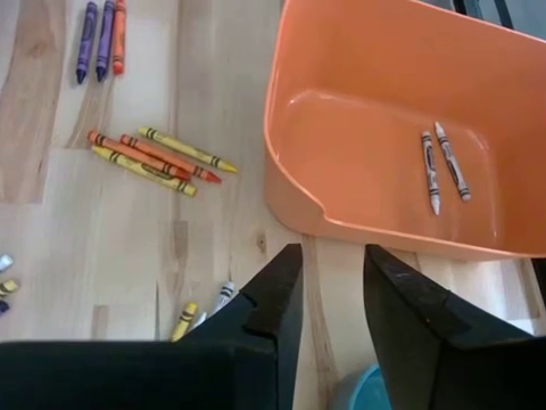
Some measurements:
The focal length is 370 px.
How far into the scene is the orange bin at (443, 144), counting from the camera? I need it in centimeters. 37.9 centimeters.
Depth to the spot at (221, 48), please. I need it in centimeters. 38.5 centimeters.
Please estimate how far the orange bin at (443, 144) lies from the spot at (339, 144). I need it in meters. 0.116 meters.
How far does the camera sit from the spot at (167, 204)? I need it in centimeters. 31.9 centimeters.
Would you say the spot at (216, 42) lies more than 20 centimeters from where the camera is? Yep.
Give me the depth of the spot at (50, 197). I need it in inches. 12.1 inches.
